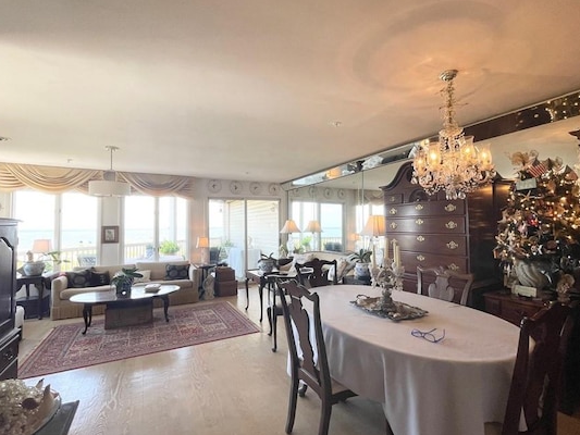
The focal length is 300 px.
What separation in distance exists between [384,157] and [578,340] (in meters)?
2.86

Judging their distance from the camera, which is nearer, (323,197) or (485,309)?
(485,309)

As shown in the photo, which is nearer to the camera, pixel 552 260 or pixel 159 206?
pixel 552 260

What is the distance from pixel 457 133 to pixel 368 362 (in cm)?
182

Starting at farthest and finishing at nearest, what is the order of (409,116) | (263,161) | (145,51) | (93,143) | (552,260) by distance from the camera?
(263,161)
(93,143)
(409,116)
(552,260)
(145,51)

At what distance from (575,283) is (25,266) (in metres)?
7.06

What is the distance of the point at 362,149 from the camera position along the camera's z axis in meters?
4.26

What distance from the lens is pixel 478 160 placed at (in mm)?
2235

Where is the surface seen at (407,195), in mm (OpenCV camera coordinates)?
(1412, -269, 3496)

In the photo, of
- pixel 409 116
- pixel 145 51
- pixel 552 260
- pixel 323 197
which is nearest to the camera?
pixel 145 51

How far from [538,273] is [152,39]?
10.8ft

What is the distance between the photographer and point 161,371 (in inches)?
117

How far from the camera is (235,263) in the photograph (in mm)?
7519

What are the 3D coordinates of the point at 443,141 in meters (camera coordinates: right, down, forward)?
(1.26, -0.62, 2.37)

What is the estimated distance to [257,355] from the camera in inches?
129

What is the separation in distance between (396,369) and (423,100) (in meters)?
2.18

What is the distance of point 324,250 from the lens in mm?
6134

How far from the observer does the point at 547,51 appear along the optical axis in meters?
1.79

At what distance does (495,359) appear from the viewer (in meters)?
1.30

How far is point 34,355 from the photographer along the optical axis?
134 inches

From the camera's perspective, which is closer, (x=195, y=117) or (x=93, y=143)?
(x=195, y=117)

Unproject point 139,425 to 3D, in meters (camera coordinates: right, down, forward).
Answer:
(-1.06, 1.47, 2.16)

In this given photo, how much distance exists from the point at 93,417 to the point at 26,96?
262 cm
